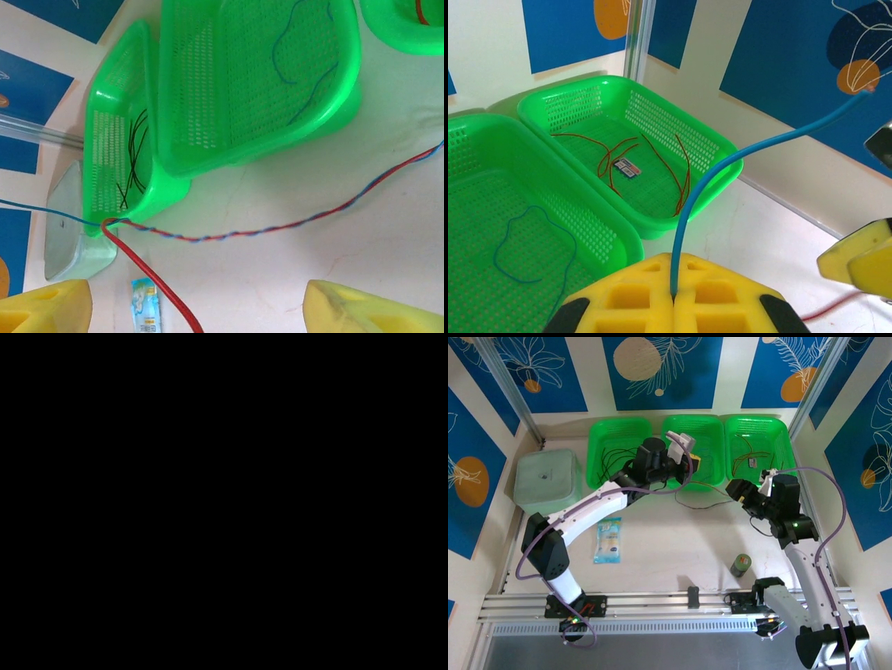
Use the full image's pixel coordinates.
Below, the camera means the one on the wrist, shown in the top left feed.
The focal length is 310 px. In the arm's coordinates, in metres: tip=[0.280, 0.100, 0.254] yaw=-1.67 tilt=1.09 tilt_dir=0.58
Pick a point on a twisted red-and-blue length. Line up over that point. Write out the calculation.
Twisted red-and-blue length: at (257, 231)
Where the gripper would land: (429, 285)
Offset right in the picture: about -0.168 m
Offset up in the picture: about 0.063 m
Picture right, in the arm's axes = (cos(yaw), sin(yaw)) = (cos(-1.67), sin(-1.67)) = (-0.099, -0.995)
Picture up, in the arm's axes = (-sin(yaw), cos(yaw)) = (0.995, -0.099)
Move = offset right * picture right + offset up * picture up = -0.168 * (-0.099, -0.995) + 0.063 * (0.995, -0.099) = (0.079, 0.161) m
New position = tip + move = (0.280, 0.100) + (0.079, 0.161) = (0.359, 0.261) m
Length of the move = sqrt(0.079^2 + 0.161^2) = 0.179 m
Lined up to begin with (within 0.02 m)? 0.179 >= 0.02, so no
